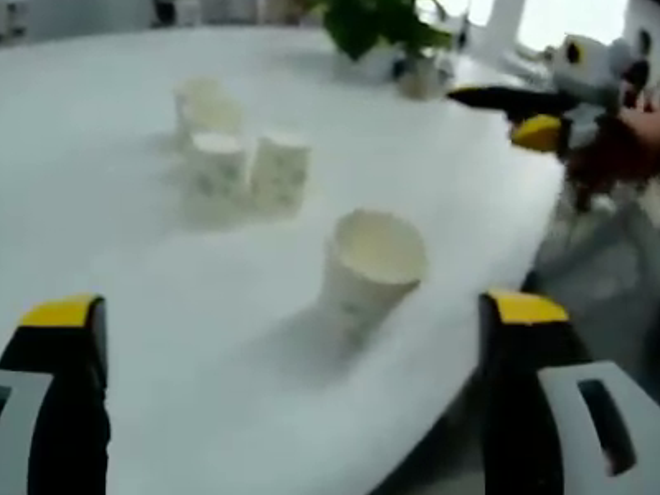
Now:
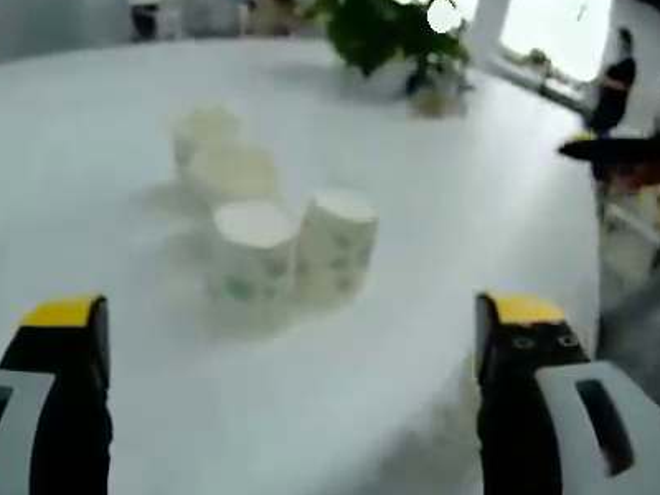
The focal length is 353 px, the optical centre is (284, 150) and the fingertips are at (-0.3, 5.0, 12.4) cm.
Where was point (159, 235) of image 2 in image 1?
[158, 183]
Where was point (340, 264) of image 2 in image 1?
[279, 181]
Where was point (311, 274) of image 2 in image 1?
[260, 189]
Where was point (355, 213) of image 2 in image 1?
[292, 142]
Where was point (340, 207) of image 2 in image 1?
[282, 138]
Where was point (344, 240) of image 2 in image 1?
[281, 161]
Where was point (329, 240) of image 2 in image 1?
[271, 162]
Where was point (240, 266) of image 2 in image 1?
[206, 169]
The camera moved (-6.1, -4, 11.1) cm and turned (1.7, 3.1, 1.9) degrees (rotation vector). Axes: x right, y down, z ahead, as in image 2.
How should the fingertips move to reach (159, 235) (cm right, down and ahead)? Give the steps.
In image 1: (158, 183)
Lens distortion: too large to triangulate
Depth ~ 29.9 cm
Right of the camera ~ -11.4 cm
Down from the camera ~ 7.7 cm
Offset = (right, down, depth) - fingertips = (-11.4, 7.7, 29.9) - (-0.3, 5.0, 12.4) = (-11.1, 2.7, 17.5) cm
If I closed now, would that point be between the fingertips? no
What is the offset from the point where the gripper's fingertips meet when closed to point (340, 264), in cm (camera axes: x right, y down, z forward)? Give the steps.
In image 1: (279, 181)
Lens distortion: small
Without the rotation = (279, 181) rotated by (-1.7, -3.1, -1.9) degrees = (261, 192)
Shift in x = 261 - 340 = -79 px
Pixels from centre = 261 - 284 = -23 px
Depth = (focal length * move right - pixels from centre * move ahead) / shift = (353 * (-6.1) - (-23) * 11.1) / (-79) = (-2153.3 - (-255.3)) / (-79) = -1898 / (-79) = 24.0 cm
Right of the camera ~ 4.0 cm
Down from the camera ~ 8.2 cm
Offset = (right, down, depth) - fingertips = (4.0, 8.2, 24.0) - (-0.3, 5.0, 12.4) = (4.3, 3.2, 11.6) cm
If I closed now, would that point be between the fingertips? no
